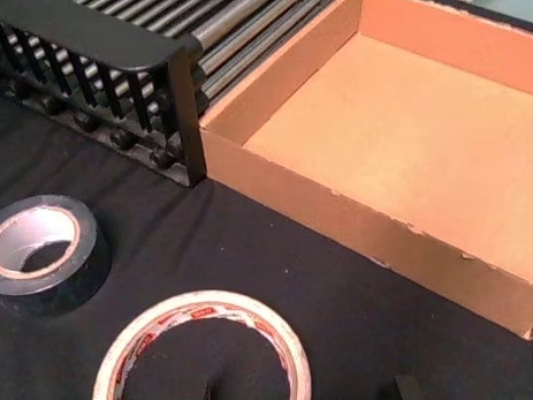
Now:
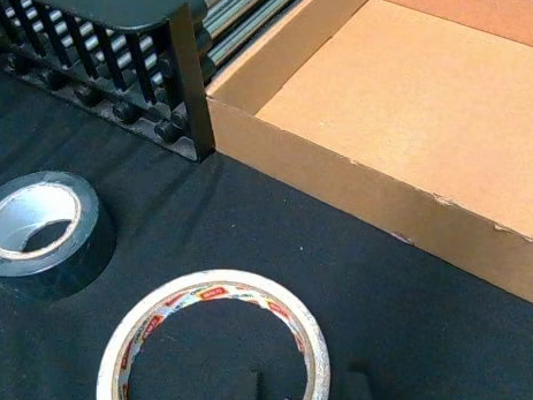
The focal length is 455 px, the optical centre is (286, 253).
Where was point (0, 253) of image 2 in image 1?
[2, 272]
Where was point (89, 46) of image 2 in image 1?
[88, 74]
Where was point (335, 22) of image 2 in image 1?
[321, 57]
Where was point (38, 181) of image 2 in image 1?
[39, 204]
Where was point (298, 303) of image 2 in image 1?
[283, 323]
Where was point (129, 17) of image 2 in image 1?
[131, 59]
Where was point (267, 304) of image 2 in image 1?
[254, 324]
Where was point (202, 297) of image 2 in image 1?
[192, 317]
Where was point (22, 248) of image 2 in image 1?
[22, 268]
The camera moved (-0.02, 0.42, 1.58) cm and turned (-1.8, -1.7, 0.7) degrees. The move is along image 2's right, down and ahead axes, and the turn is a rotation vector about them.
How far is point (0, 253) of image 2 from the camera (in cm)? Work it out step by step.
Same point in image 1: (2, 272)
Lens distortion: small
Corrected for the turn = (2, 272) rotated by (1.8, 1.7, -0.7) degrees = (21, 261)
Shift in x = 21 − 0 = 21 px
Pixels from centre = 21 − 286 = -265 px
Depth = (focal length × move right − pixels from centre × move ahead) / shift = (455 × (-0.02) − (-265) × 1.58) / 21 = (-9.1 − (-418.7)) / 21 = 409.6 / 21 = 19.5 cm
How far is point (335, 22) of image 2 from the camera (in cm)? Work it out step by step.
Same point in image 1: (321, 57)
Lens distortion: small
Corrected for the turn = (321, 57) rotated by (1.8, 1.7, -0.7) degrees = (333, 39)
Shift in y = 39 − 22 = 17 px
Pixels from centre = 39 − 253 = -214 px
Depth = (focal length × move down − pixels from centre × move ahead) / shift = (455 × 0.42 − (-214) × 1.58) / 17 = (191.1 − (-338.12)) / 17 = 529.22 / 17 = 31.1 cm
